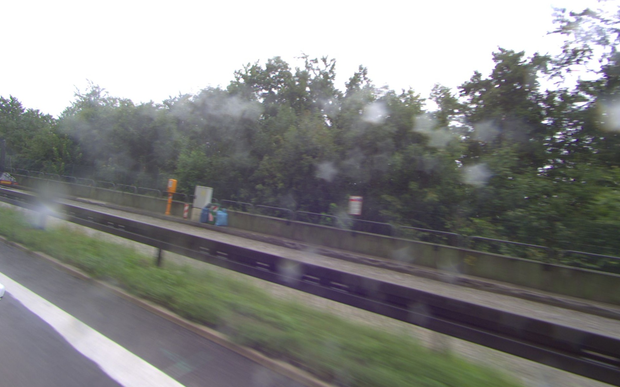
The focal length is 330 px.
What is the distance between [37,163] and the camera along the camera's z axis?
28376mm

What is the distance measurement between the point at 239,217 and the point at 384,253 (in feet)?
21.6

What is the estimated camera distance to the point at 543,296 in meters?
7.79

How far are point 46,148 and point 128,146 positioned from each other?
1085 cm

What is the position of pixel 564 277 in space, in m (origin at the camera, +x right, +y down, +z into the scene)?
(6.50, 2.07, 8.24)

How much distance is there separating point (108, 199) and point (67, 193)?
4.44 metres

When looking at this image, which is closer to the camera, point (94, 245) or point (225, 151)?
point (94, 245)

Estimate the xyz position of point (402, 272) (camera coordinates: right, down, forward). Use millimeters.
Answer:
(2733, 2259, 9533)

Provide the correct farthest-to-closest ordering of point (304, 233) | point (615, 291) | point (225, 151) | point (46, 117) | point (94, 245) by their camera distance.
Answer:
point (46, 117) > point (225, 151) > point (304, 233) > point (615, 291) > point (94, 245)

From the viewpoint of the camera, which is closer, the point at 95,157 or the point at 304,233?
the point at 304,233

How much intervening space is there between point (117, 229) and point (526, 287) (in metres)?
9.66

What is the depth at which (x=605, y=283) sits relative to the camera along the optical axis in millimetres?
7838

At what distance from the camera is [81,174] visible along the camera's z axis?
33.6 metres

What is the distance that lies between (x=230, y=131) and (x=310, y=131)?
28.1 feet

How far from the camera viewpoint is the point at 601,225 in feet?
42.9

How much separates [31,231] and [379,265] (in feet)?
28.0

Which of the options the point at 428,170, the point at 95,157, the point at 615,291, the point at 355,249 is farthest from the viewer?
the point at 95,157

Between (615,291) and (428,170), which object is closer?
(615,291)

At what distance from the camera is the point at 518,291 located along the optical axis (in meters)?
8.14

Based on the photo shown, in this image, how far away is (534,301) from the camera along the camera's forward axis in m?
7.89

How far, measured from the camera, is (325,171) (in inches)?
683

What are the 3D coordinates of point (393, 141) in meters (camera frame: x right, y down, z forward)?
(3.95, -2.33, 15.39)

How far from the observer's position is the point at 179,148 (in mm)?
26220
